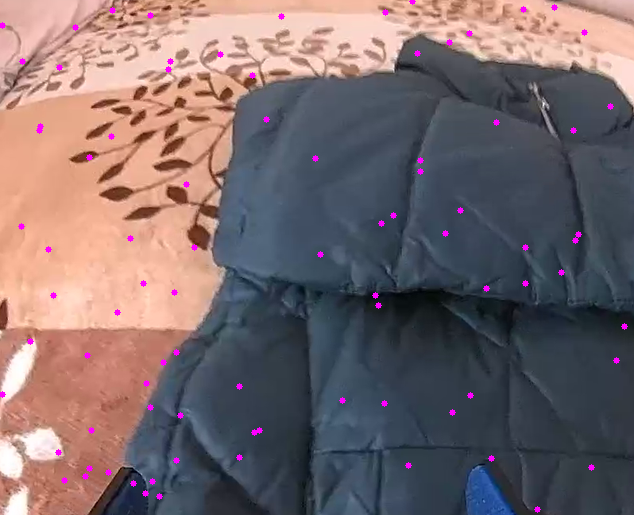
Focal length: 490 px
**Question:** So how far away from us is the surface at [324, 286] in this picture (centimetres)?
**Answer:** 23 cm

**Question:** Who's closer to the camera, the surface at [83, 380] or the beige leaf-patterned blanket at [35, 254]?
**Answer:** the surface at [83, 380]

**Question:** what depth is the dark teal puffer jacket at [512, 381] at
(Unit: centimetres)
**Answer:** 20 cm

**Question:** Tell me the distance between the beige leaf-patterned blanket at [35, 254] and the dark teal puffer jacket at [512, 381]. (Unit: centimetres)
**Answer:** 31 cm

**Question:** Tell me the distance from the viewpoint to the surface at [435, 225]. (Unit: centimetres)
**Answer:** 23 cm

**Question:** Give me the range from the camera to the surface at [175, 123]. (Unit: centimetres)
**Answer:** 42 cm

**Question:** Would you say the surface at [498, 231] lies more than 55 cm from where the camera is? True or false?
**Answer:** false

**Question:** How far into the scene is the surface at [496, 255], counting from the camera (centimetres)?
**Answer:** 23 cm

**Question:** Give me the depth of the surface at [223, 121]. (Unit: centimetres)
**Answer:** 42 cm

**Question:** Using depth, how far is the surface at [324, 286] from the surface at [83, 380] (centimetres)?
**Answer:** 14 cm

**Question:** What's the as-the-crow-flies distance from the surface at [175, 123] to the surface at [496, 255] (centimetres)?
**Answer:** 31 cm

